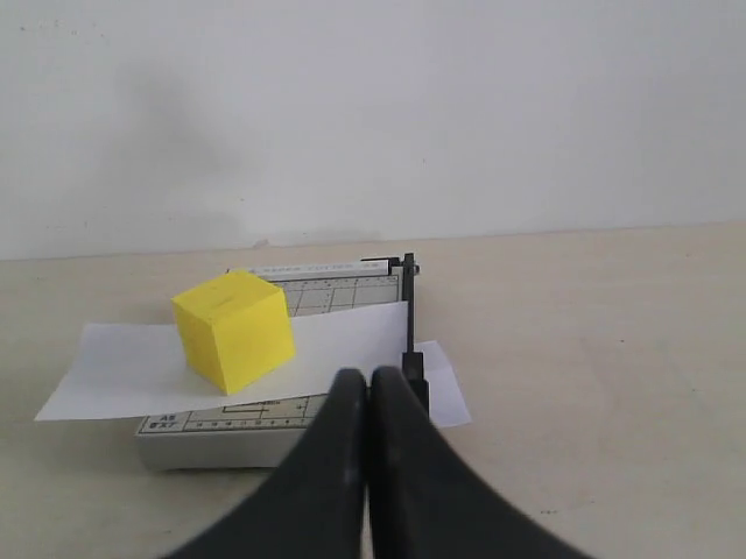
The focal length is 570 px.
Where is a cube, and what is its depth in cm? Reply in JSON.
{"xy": [234, 326], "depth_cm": 40.2}
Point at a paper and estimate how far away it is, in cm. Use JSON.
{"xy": [131, 372], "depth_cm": 45.3}
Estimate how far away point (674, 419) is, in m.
0.402
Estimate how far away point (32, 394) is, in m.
0.499
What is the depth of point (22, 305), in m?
0.646
